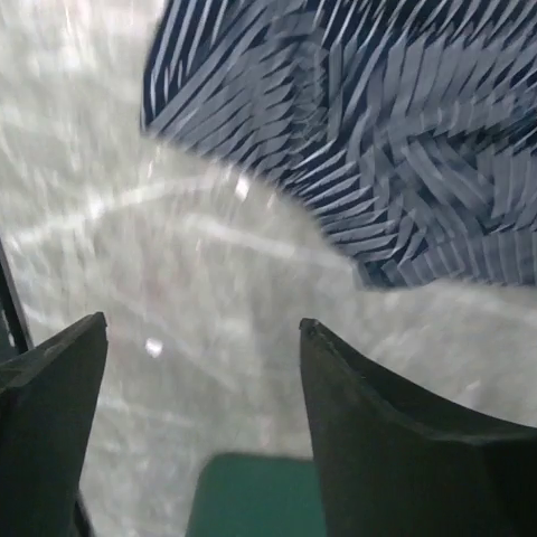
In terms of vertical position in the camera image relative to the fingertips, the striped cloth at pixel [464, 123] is further up.
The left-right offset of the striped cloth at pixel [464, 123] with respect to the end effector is 11 cm right.
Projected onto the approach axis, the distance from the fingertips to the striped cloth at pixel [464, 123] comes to 10 cm.
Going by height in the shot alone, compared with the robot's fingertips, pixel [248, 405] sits lower.
